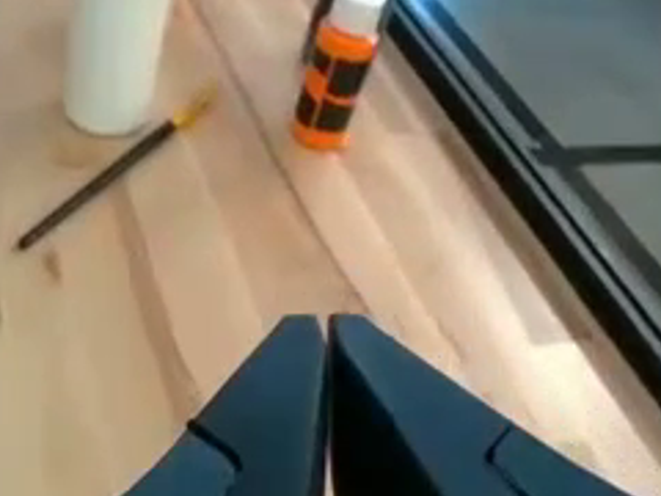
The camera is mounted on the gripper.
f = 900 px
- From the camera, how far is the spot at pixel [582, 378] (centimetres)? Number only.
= 46.0
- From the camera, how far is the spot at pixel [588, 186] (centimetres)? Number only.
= 219.1
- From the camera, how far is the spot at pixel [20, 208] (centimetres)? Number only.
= 43.7
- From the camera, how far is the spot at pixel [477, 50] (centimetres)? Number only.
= 256.1
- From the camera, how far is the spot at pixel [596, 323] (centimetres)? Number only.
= 49.2
